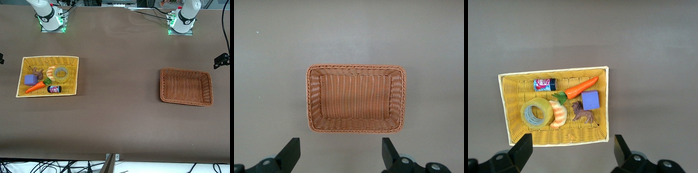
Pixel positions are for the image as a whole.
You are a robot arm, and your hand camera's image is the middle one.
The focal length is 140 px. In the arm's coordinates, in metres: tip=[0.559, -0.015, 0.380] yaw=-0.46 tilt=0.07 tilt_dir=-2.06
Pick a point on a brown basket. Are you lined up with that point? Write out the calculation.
Brown basket: at (356, 66)
Going straight down, the gripper lands at: (347, 88)
Error right in the image: about 0.032 m
Error up in the image: about 0.085 m
Image right, in the arm's axes = (cos(yaw), sin(yaw)) = (cos(-0.46), sin(-0.46)) = (0.896, -0.444)
Image up, in the arm's axes = (-sin(yaw), cos(yaw)) = (0.444, 0.896)
Move = error right * image right + error up * image up = 0.032 * (0.896, -0.444) + 0.085 * (0.444, 0.896) = (0.066, 0.062) m
New position = tip + move = (0.559, -0.015) + (0.066, 0.062) = (0.625, 0.047) m
Length of the move = sqrt(0.066^2 + 0.062^2) = 0.091 m
Lined up (within 0.02 m)? 0.091 >= 0.02, so no
